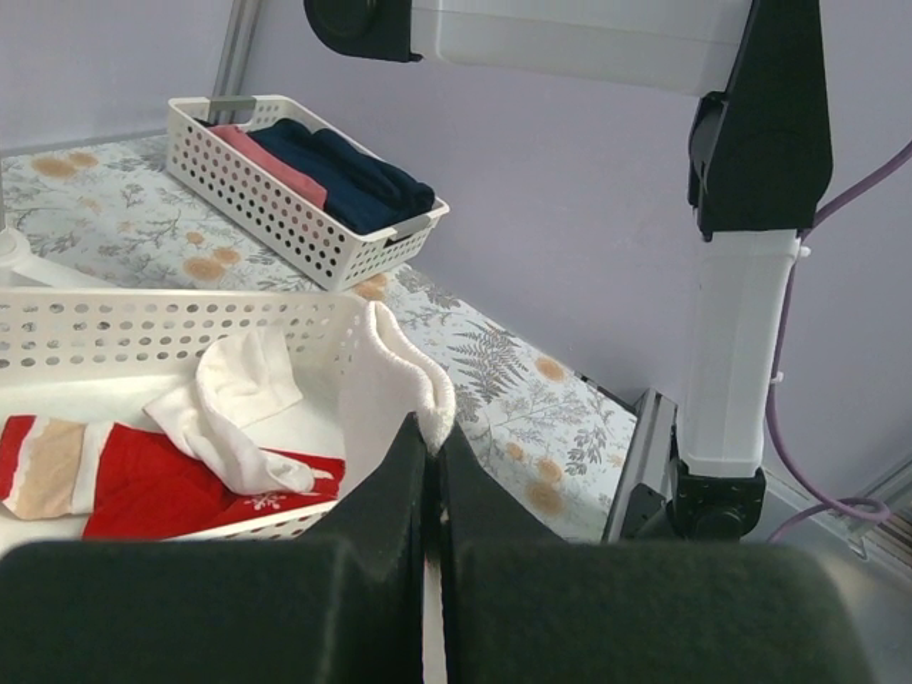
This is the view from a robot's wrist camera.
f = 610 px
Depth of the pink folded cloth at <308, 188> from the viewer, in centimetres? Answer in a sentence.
Its depth is about 66.3 cm.
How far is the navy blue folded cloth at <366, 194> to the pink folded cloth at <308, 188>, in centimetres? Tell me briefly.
Close to 12.6 cm.
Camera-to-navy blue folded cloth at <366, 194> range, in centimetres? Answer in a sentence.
The navy blue folded cloth at <366, 194> sits about 77.7 cm away.
